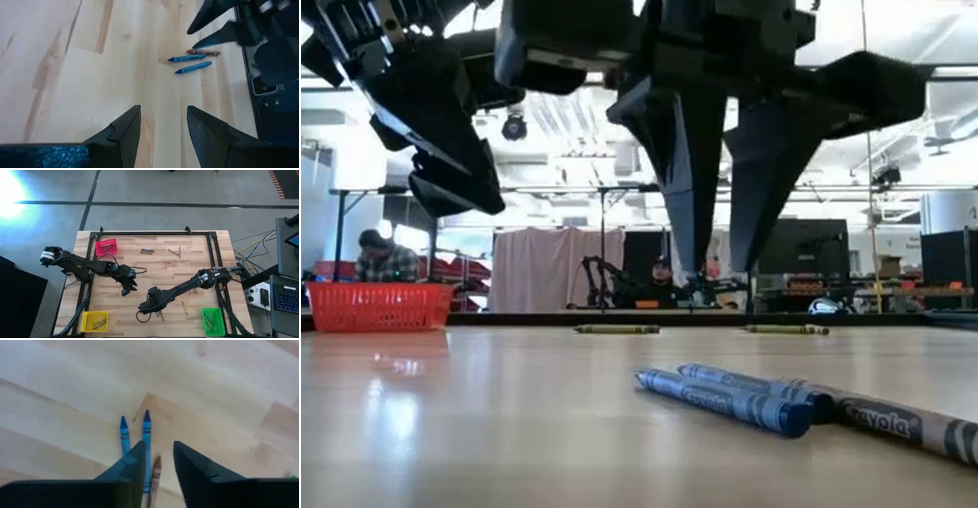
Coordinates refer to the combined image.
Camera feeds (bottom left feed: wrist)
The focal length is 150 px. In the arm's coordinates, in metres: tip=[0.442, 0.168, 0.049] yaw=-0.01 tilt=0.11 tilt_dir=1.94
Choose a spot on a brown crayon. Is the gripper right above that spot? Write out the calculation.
Brown crayon: at (155, 468)
Going straight down, the gripper lands at: (160, 430)
Offset right in the image ≈ -0.005 m
Offset up in the image ≈ -0.044 m
Image right, in the arm's axes = (cos(yaw), sin(yaw)) = (cos(-0.01), sin(-0.01)) = (1.000, -0.010)
Image up, in the arm's axes = (-sin(yaw), cos(yaw)) = (0.010, 1.000)
Move = offset right × image right + offset up × image up = -0.005 × (1.000, -0.010) + (-0.044) × (0.010, 1.000) = (-0.005, -0.044) m
Goal = tip + move = (0.442, 0.168) + (-0.005, -0.044) = (0.437, 0.124) m
Length of the move = √((-0.005)² + (-0.044)²) = 0.044 m
Lined up (within 0.02 m)? 0.044 ≥ 0.02, so no
